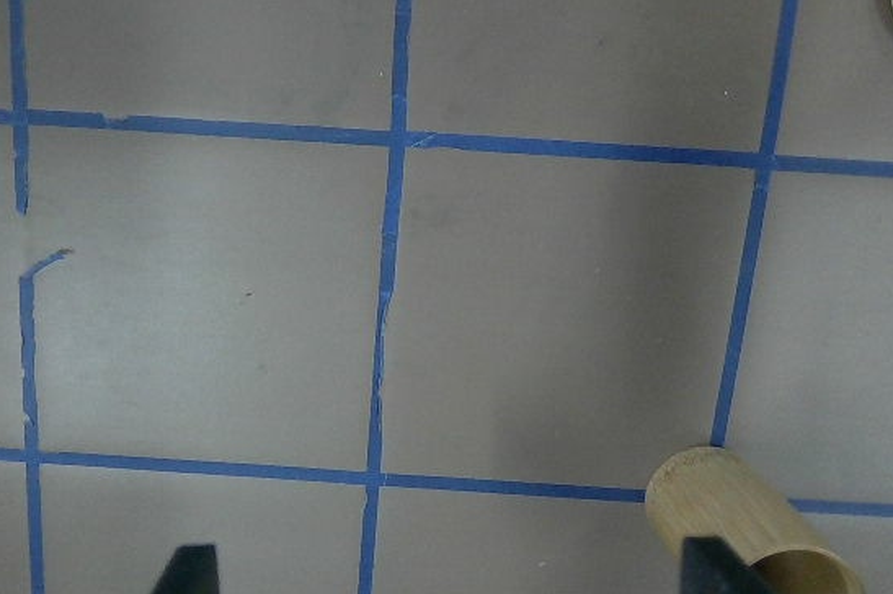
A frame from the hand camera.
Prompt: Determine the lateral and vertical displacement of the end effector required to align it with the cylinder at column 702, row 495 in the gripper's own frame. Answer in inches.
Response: The sideways and vertical offset from the gripper's axis to the cylinder at column 702, row 495 is 7.3in to the right and 4.3in down.

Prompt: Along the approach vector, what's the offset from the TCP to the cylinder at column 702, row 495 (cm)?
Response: I'd say 30.8cm.

